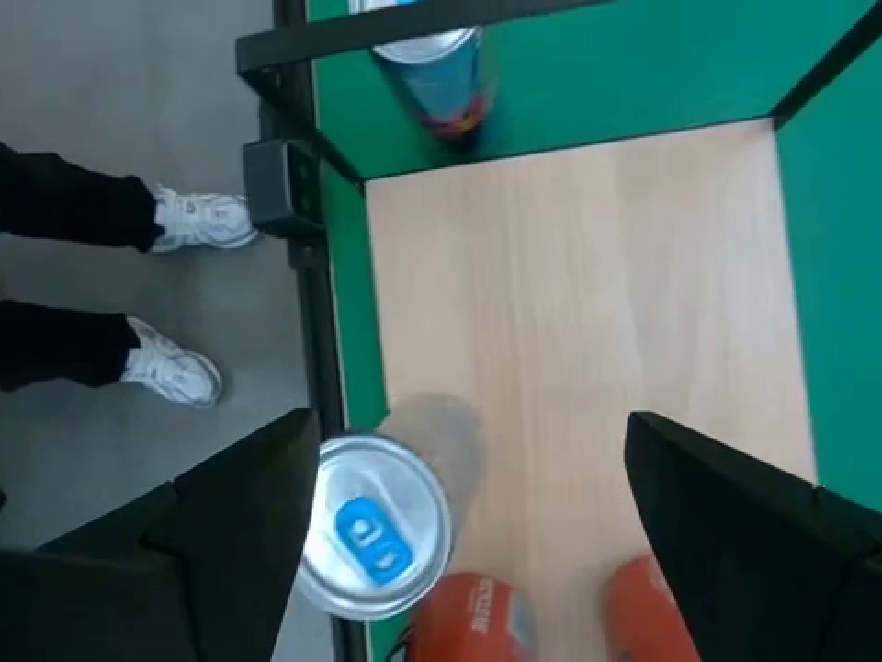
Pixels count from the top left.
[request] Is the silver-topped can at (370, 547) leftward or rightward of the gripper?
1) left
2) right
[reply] 1
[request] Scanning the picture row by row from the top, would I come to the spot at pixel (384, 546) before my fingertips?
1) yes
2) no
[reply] 2
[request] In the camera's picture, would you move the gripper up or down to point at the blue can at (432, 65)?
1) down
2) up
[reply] 2
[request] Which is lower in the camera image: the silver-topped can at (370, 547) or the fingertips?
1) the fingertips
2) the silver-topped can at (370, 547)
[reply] 2
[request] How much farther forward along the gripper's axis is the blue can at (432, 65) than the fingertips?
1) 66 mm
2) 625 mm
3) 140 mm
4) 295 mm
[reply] 3
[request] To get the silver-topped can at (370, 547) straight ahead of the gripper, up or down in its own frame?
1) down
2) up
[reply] 1
